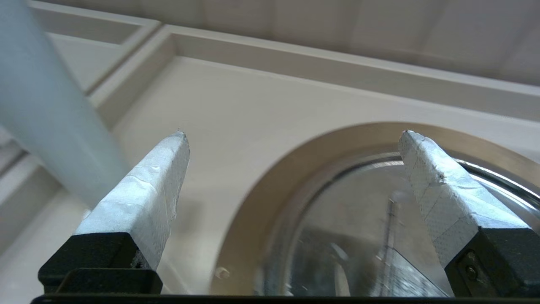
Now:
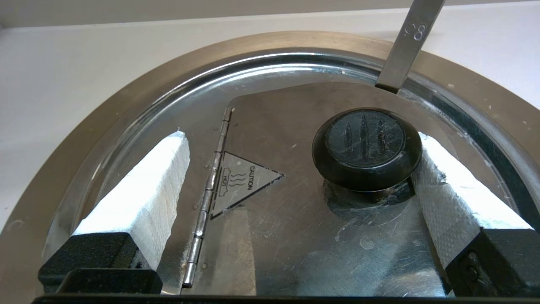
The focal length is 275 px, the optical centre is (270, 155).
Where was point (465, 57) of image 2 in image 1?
out of view
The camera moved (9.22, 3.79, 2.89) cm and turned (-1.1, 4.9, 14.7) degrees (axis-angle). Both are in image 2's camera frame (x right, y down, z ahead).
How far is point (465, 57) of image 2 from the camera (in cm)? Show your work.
Match in image 1: out of view, so can't triangulate
Depth: about 20.4 cm
